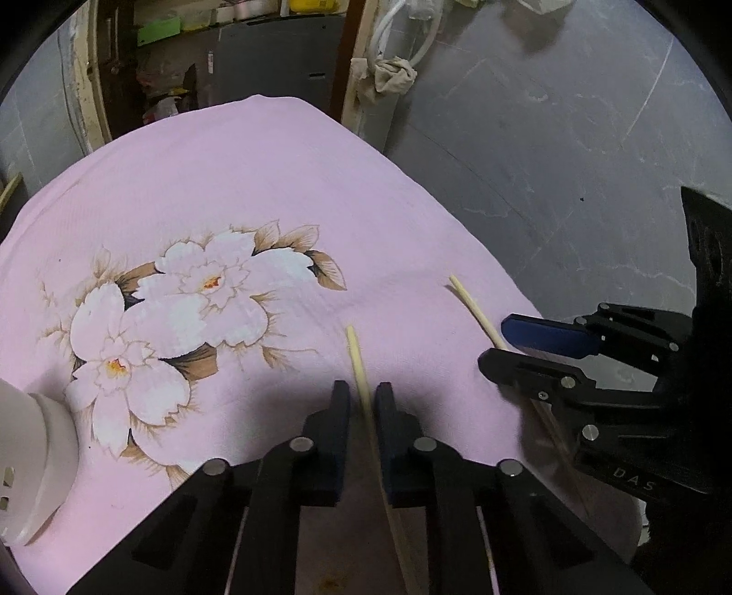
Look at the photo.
Need depth of the pink flowered cloth located at (274, 173) from the camera. 0.201 m.
From this vantage point, how far off is the surface at (150, 307)? 0.121 m.
How far from the pink flowered cloth located at (274, 173) is the surface at (372, 553)? 0.256 m.
am i right that the surface at (395, 540) is further from camera than the surface at (583, 190)
(yes/no) No.
Please report the distance between the lens and the surface at (401, 313). 0.150 m.
